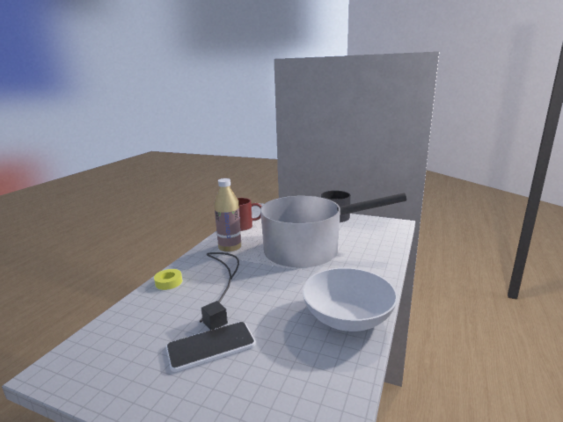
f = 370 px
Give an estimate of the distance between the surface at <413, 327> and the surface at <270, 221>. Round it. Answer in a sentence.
The vector from the surface at <413, 327> to the surface at <270, 221> has a length of 150 cm.
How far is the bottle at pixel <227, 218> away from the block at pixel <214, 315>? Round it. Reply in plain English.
Straight-line distance, the bottle at pixel <227, 218> to the block at pixel <214, 315>: 32 cm.
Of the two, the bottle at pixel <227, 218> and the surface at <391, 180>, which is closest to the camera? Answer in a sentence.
For the bottle at pixel <227, 218> versus the surface at <391, 180>, closer to the camera is the bottle at pixel <227, 218>.
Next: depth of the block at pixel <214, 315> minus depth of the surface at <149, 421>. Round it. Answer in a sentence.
The depth of the block at pixel <214, 315> exceeds that of the surface at <149, 421> by 17 cm.
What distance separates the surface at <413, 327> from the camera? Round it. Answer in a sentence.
The range from the camera to the surface at <413, 327> is 202 cm.
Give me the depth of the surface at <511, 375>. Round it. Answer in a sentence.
Looking through the camera, the surface at <511, 375> is about 169 cm away.
